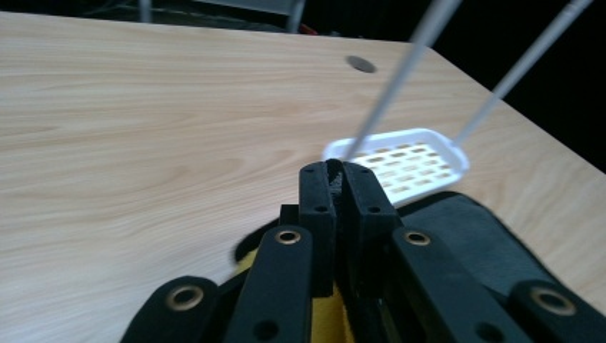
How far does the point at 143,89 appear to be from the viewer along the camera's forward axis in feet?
0.90

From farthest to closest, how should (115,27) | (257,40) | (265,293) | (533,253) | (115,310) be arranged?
(257,40) → (115,27) → (533,253) → (115,310) → (265,293)

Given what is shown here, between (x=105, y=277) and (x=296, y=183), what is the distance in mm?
141

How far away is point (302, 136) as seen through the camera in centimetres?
29.6

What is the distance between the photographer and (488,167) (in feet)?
1.19

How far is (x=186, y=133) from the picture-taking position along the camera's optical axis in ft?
0.83

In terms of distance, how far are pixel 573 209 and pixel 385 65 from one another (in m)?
0.31

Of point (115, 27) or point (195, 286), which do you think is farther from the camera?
point (115, 27)

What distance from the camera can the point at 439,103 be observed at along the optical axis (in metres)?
0.45

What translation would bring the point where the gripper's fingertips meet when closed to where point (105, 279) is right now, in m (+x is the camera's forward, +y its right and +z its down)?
(0.048, -0.113, 0.049)

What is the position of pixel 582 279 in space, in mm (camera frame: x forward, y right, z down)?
(275, 249, 96)

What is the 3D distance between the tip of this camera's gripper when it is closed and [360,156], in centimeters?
17.2

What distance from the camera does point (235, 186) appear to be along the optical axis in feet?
0.75

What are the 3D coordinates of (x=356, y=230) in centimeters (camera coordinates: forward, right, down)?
(7.9, 1.4, 1.5)

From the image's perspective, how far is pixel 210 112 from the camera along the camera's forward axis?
0.28 m

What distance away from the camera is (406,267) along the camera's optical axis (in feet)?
0.20

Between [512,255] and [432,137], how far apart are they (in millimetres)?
131

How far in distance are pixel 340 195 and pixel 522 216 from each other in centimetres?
30.4

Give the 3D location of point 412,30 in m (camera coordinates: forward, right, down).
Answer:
(1.342, 0.473, -0.614)

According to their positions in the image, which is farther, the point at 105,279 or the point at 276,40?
the point at 276,40

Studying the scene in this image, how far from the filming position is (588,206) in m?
0.37

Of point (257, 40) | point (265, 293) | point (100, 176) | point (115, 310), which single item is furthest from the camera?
point (257, 40)

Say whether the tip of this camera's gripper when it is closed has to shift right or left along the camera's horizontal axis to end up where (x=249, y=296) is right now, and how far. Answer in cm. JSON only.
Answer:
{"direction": "left", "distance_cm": 1.9}

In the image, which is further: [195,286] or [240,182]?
[240,182]

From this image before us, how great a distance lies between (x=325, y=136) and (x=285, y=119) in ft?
0.14

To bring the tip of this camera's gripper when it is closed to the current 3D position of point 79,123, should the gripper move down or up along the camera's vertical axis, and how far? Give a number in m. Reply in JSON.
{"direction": "up", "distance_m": 0.043}

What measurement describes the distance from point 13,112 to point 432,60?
0.60 metres
